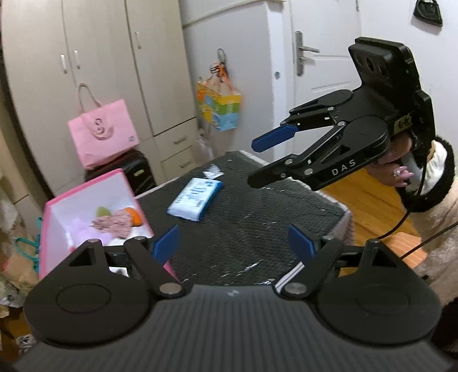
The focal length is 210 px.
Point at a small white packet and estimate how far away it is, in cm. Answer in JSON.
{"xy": [213, 171], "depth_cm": 57.9}
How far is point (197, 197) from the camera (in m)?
0.476
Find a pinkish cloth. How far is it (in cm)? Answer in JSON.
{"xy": [114, 223], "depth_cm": 37.1}
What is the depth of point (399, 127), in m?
0.138
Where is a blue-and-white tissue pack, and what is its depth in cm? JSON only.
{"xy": [196, 198], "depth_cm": 47.2}
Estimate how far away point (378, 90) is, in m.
0.161
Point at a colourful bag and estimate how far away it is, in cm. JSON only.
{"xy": [218, 105], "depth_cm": 100.7}
